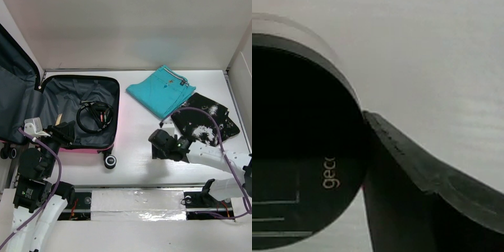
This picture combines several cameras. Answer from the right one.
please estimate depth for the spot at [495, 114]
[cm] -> Around 21.6 cm.
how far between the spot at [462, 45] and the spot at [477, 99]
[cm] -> The distance is about 2.3 cm.
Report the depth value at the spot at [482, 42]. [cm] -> Estimated at 20.3 cm.
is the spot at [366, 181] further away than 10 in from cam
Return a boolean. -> False
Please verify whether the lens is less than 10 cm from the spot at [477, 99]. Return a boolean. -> False
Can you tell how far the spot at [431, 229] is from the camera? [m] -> It's about 0.089 m away.
